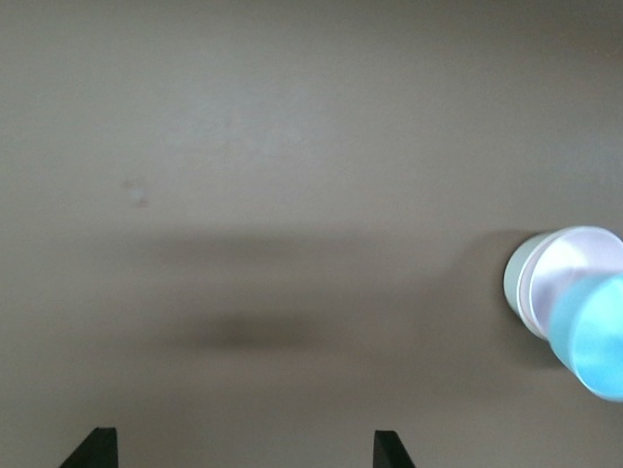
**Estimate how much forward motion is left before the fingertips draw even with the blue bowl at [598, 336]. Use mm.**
205

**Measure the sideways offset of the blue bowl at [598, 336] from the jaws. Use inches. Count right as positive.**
11.3

